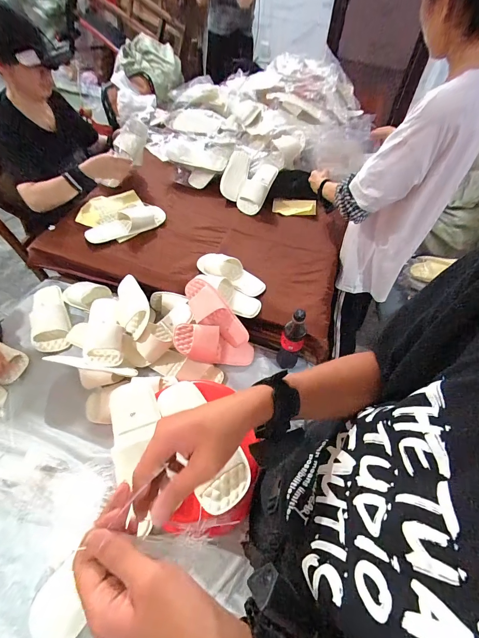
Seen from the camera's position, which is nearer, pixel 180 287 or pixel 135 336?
pixel 135 336

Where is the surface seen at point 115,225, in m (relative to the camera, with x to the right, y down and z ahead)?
(-0.424, -0.320, 1.090)

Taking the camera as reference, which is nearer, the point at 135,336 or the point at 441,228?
the point at 135,336

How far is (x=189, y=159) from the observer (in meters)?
1.240

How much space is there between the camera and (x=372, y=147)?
1425 millimetres

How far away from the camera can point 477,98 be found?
690 mm

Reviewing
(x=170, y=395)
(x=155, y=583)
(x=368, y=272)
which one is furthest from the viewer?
(x=368, y=272)

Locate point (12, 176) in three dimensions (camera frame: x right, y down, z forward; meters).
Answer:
(-0.908, -0.570, 1.303)

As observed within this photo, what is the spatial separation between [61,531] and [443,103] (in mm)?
1265

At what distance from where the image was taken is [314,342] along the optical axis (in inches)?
34.71

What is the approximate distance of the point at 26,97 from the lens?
42.62 inches

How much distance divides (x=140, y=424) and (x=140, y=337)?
38.5 centimetres

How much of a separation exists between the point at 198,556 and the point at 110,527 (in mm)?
492

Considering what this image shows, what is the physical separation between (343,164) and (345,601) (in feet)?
4.898

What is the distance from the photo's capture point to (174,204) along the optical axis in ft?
3.955

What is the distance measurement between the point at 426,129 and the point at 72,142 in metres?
1.227

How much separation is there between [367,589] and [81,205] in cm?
130.8

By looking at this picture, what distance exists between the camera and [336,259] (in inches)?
41.85

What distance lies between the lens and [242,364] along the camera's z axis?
35.90 inches

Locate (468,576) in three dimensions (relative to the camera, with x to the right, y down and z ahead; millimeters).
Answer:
(146, 165, 181)

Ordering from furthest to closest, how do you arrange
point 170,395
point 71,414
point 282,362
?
1. point 282,362
2. point 71,414
3. point 170,395

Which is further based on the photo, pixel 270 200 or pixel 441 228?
pixel 441 228

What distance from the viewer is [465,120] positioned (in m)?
0.705
